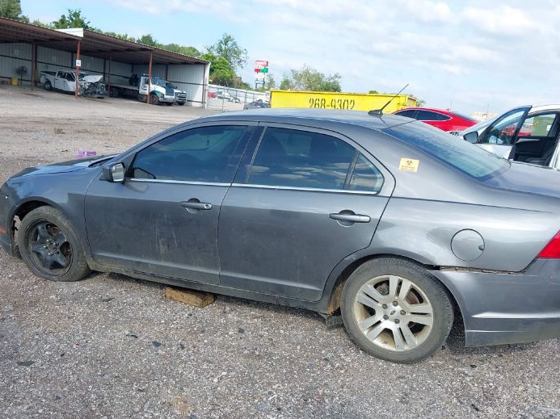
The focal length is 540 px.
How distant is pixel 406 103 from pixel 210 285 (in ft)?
62.3

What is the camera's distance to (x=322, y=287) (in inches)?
142

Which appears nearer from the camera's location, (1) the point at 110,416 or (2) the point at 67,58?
(1) the point at 110,416

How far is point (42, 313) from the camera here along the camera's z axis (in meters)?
4.08

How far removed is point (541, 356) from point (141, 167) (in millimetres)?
3272

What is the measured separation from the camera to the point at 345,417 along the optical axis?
2938 mm

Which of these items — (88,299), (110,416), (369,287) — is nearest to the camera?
(110,416)

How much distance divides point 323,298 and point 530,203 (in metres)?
1.44

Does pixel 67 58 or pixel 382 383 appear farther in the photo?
pixel 67 58

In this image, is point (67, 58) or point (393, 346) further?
point (67, 58)

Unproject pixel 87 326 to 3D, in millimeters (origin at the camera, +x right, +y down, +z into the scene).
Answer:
(-1400, 854, 3909)

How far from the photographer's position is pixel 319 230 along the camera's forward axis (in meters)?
3.51

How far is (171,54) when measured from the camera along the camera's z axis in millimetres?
41555

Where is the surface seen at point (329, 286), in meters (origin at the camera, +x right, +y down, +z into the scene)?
(0.33, 0.52, 3.58)

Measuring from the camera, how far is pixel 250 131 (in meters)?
3.98

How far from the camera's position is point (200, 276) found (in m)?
4.01

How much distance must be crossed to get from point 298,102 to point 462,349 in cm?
1982

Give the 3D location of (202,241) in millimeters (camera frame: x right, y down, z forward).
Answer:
(-566, 237, 3920)

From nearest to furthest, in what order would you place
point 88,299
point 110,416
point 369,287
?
point 110,416
point 369,287
point 88,299

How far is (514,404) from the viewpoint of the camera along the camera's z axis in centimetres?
310

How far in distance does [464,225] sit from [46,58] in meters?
48.0

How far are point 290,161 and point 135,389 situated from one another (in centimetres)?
179

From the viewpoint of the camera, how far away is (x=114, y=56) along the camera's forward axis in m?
46.3
